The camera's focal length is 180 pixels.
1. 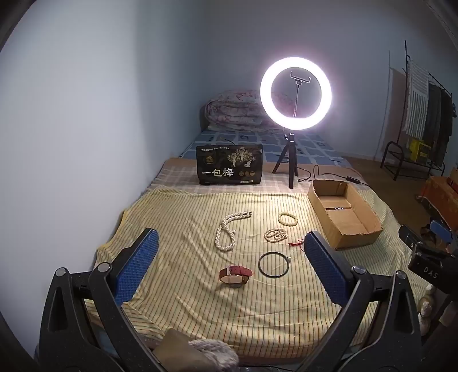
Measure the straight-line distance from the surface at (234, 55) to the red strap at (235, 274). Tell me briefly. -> Around 182.9 centimeters.
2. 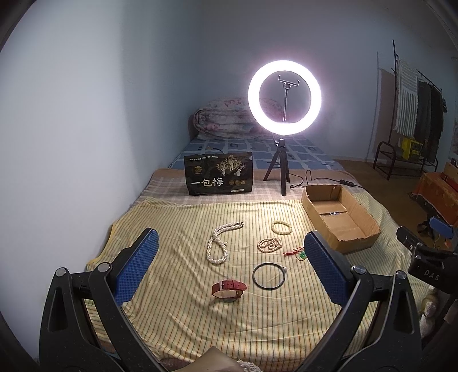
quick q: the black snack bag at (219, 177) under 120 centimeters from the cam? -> Yes.
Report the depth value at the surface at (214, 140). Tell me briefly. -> Depth: 132.6 centimeters.
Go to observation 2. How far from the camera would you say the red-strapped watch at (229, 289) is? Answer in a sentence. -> It's roughly 26.8 centimeters from the lens.
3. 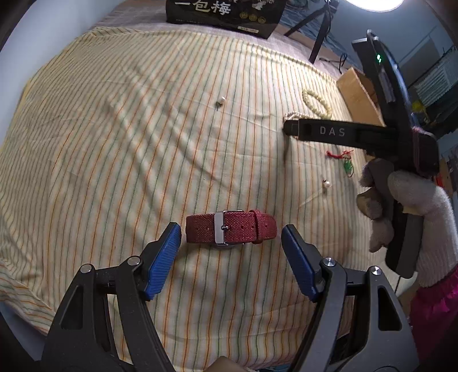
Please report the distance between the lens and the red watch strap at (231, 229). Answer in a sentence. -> The red watch strap at (231, 229) sits about 9.6 centimeters away.
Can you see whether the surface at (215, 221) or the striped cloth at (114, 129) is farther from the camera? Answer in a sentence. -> It would be the striped cloth at (114, 129).
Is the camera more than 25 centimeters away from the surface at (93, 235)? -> No.
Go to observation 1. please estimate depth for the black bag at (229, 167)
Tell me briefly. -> Estimated at 63.2 centimeters.
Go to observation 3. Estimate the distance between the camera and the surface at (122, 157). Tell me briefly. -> 13.8 centimeters from the camera.
